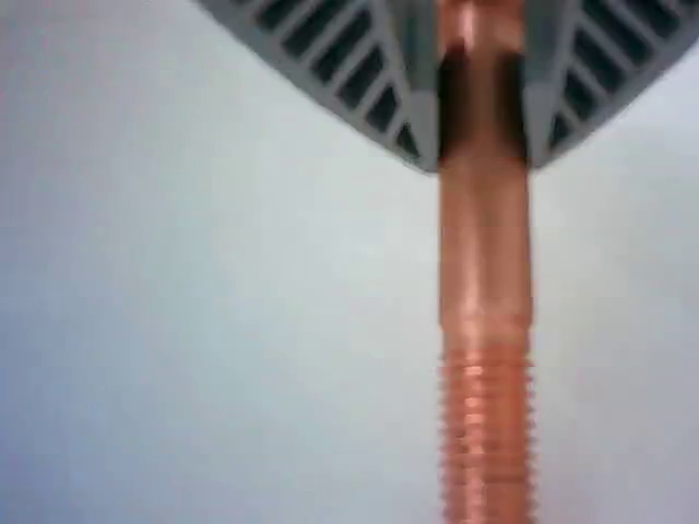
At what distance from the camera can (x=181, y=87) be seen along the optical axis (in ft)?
0.36

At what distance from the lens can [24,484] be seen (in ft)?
0.72

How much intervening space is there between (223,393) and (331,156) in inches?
3.99

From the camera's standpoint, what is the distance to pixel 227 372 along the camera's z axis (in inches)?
6.74

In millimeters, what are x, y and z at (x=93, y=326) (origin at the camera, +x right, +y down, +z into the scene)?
(-76, 22, 156)

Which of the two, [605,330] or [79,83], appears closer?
[79,83]

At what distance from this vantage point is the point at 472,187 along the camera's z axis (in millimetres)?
78

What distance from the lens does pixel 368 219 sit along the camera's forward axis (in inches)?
5.23

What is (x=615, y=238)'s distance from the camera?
138 millimetres

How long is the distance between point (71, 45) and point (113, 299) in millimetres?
74

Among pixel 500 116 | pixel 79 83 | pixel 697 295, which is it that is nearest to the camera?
pixel 500 116

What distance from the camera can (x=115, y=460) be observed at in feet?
0.68

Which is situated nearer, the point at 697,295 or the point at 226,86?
the point at 226,86

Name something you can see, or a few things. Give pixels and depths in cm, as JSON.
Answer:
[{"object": "copper bolt", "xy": [483, 329], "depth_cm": 7.6}]

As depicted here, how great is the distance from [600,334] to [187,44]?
14.8 cm

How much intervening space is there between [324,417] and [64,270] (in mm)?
104

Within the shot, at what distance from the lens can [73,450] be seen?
0.657 ft

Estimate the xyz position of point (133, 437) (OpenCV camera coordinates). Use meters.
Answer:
(-0.080, 0.071, 0.195)
